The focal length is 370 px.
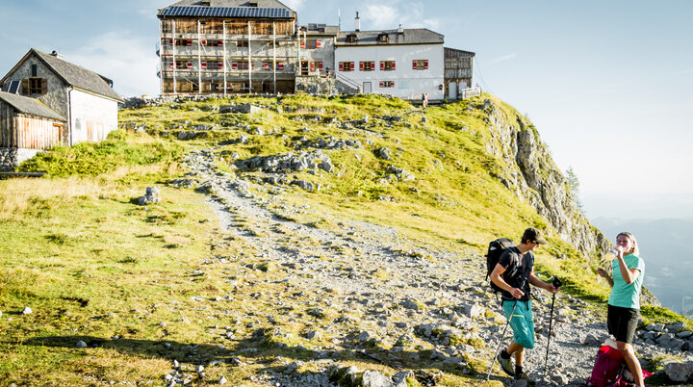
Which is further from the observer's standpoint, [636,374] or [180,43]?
[180,43]

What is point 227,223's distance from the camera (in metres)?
19.8

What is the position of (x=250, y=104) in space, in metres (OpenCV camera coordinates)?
(-13.01, -12.10, 50.84)

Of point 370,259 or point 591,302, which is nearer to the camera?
point 591,302

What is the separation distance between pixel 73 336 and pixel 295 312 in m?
4.87

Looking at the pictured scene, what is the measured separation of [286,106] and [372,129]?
48.7ft

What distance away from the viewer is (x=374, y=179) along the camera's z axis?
34.2 m

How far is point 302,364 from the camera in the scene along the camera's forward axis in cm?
702

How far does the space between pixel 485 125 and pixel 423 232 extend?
130ft

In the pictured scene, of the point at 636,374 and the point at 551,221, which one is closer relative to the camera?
the point at 636,374

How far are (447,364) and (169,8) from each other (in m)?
72.0

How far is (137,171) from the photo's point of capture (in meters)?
30.0

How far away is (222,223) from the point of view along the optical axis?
19719 mm

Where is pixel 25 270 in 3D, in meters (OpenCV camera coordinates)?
(-9.42, 2.24, 10.98)

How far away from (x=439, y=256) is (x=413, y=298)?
616 centimetres

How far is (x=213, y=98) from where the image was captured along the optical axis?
59250 millimetres

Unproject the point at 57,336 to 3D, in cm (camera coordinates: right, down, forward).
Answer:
(-597, 295, 772)

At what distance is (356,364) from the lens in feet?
23.7

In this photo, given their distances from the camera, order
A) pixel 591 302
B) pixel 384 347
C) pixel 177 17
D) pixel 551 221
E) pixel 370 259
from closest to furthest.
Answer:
pixel 384 347, pixel 591 302, pixel 370 259, pixel 551 221, pixel 177 17

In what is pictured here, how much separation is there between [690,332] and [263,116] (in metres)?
46.1

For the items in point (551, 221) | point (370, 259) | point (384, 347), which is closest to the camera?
point (384, 347)

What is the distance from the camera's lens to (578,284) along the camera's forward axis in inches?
559

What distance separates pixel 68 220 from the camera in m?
17.8
